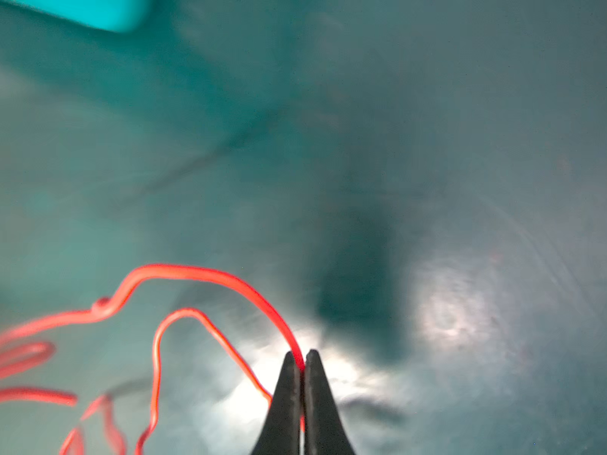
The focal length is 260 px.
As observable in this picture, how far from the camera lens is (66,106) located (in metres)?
0.14

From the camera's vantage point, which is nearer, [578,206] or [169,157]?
[578,206]

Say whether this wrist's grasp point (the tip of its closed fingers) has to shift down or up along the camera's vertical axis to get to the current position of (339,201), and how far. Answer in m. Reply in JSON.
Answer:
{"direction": "up", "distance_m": 0.059}

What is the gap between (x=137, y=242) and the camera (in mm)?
136

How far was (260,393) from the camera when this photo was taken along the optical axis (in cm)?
12.9

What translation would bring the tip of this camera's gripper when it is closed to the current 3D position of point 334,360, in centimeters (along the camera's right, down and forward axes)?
(1.6, 0.9, 2.4)

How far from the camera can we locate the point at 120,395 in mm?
149

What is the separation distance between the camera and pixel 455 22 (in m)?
0.10

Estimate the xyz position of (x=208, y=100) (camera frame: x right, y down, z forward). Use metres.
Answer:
(-0.046, -0.057, 0.120)

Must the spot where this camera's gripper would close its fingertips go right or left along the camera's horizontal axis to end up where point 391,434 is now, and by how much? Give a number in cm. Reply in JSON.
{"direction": "right", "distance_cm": 4.1}

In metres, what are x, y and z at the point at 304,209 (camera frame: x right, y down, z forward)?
(0.001, -0.008, 0.116)

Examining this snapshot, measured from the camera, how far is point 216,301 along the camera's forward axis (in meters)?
0.13

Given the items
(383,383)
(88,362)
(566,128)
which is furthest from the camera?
(88,362)

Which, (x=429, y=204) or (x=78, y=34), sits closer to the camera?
(x=429, y=204)

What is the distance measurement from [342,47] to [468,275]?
0.333 ft

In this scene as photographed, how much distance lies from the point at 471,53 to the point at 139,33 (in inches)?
5.98

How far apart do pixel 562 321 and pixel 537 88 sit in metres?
0.08

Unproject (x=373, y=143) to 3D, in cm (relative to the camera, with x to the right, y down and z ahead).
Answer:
(2.9, -3.3, 10.7)

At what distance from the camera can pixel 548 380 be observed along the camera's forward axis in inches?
4.03

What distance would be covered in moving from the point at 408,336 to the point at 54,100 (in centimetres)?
21.7

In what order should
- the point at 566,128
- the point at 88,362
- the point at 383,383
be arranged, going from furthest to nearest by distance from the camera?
the point at 88,362 > the point at 383,383 > the point at 566,128

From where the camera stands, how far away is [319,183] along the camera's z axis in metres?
0.11

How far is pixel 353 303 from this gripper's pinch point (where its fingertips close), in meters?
0.04

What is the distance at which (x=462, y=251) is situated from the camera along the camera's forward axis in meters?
0.10

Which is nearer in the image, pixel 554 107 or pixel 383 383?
pixel 554 107

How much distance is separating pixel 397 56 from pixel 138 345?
0.19m

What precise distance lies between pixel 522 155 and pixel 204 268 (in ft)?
0.47
